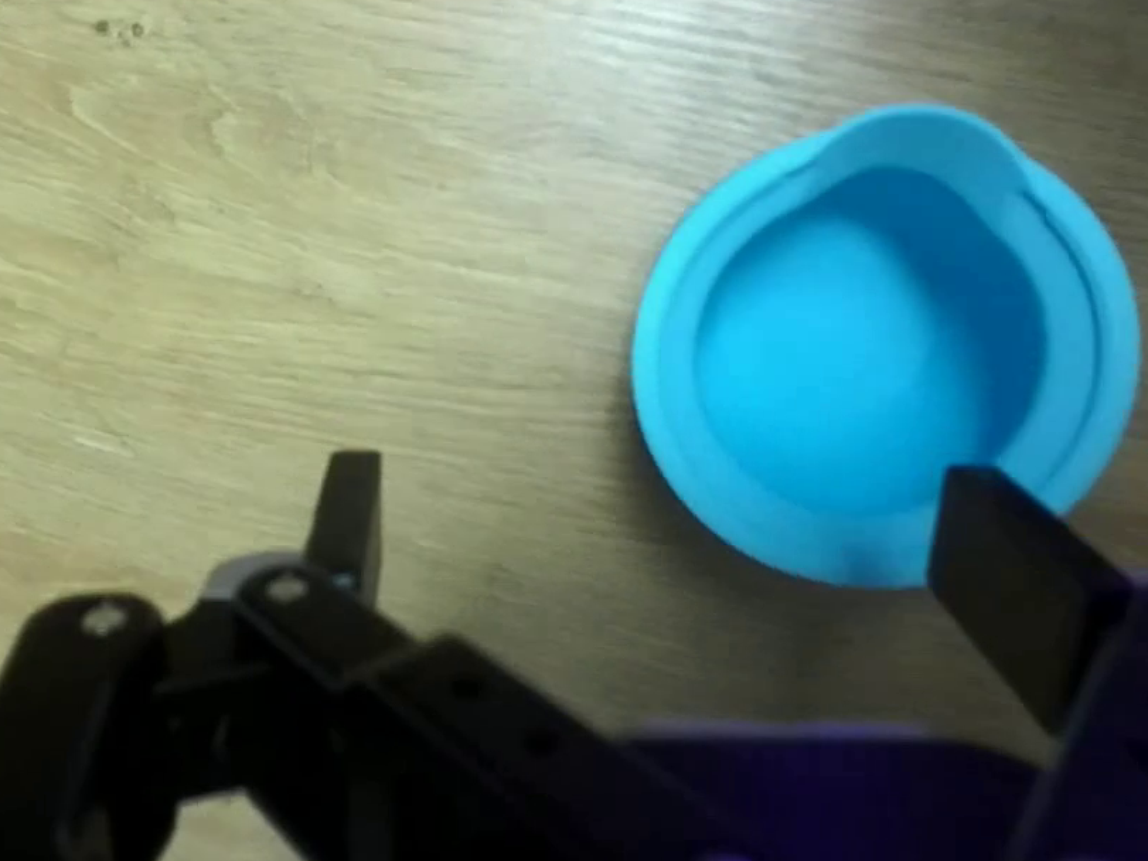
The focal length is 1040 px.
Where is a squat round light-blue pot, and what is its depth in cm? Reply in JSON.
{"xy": [891, 315], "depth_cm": 28.8}
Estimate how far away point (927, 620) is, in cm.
29.9
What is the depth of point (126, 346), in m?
0.341
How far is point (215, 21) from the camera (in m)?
0.315
